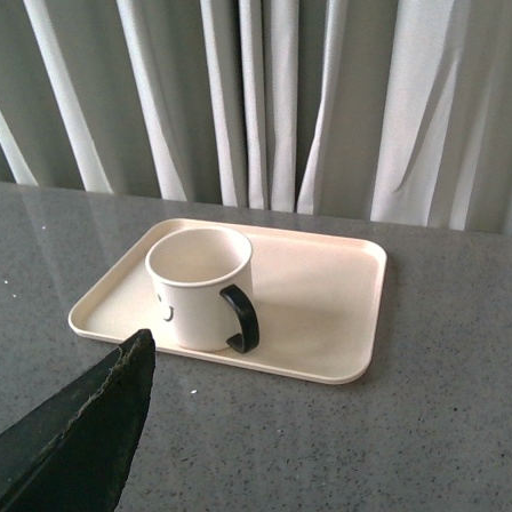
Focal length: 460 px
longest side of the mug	118 mm
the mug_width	83 mm
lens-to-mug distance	467 mm
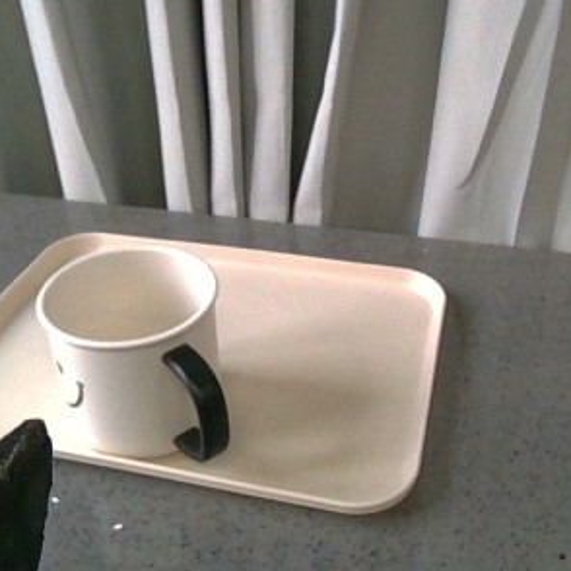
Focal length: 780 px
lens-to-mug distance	466 mm
